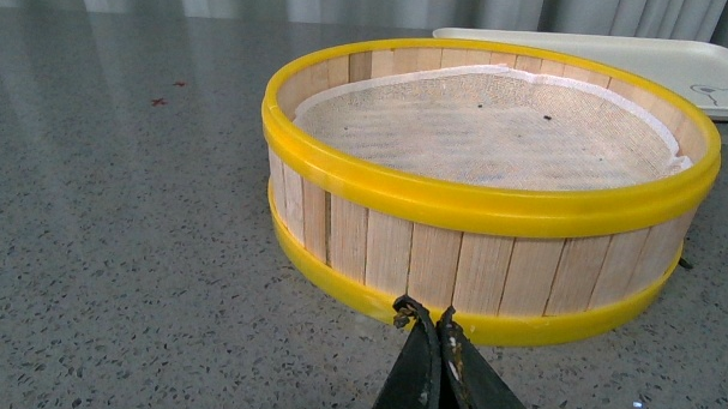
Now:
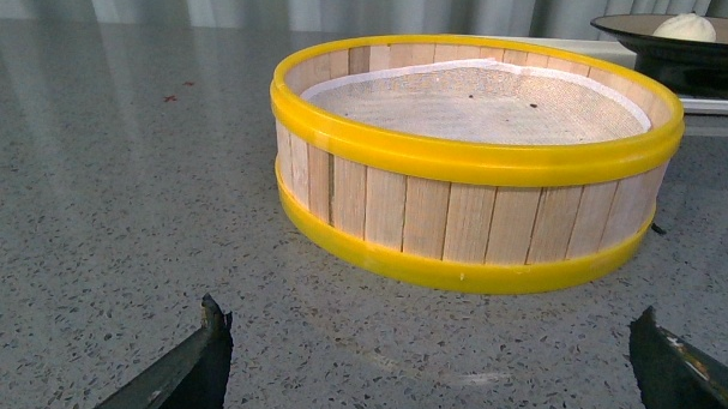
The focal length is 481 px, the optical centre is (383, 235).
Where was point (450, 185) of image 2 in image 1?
[462, 234]
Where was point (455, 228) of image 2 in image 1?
[466, 278]
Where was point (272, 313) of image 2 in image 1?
[262, 371]
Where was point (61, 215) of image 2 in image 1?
[34, 245]
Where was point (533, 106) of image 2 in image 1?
[547, 118]
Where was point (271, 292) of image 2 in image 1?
[261, 343]
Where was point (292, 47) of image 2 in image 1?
[289, 41]
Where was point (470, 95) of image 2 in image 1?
[480, 105]
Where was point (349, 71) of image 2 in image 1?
[349, 78]
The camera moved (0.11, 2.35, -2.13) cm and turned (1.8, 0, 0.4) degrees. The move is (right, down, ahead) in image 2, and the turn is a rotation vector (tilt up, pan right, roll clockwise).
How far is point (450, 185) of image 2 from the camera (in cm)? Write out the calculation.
Match in image 1: (462, 234)
Lens distortion: small
Corrected for the turn = (462, 234) rotated by (-1.8, 0, -0.4) degrees = (462, 249)
Disparity in y = 249 - 185 = 64 px
Pixels from centre = 249 - 235 = 14 px
Depth = (focal length · move down - pixels from centre · move ahead) / disparity = (481 · 2.35 - 14 · (-2.13)) / 64 = (1130.35 - (-29.82)) / 64 = 1160.17 / 64 = 18.1 cm
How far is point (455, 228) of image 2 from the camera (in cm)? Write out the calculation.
Match in image 1: (466, 278)
Lens distortion: small
Corrected for the turn = (466, 278) rotated by (-1.8, 0, -0.4) degrees = (467, 293)
Disparity in y = 293 - 228 = 65 px
Pixels from centre = 293 - 235 = 58 px
Depth = (focal length · move down - pixels from centre · move ahead) / disparity = (481 · 2.35 - 58 · (-2.13)) / 65 = (1130.35 - (-123.54)) / 65 = 1253.89 / 65 = 19.3 cm
